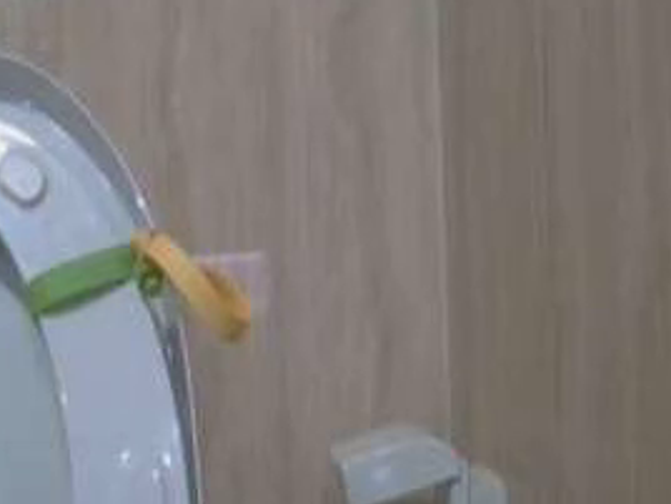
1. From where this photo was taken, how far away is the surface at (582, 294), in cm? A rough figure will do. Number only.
65
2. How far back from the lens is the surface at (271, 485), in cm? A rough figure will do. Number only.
89
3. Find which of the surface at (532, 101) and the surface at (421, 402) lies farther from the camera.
surface at (421, 402)
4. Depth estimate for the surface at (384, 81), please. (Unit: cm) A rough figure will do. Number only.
95
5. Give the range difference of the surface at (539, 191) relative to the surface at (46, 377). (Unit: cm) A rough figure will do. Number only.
12
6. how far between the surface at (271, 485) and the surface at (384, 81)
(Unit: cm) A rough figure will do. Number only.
36
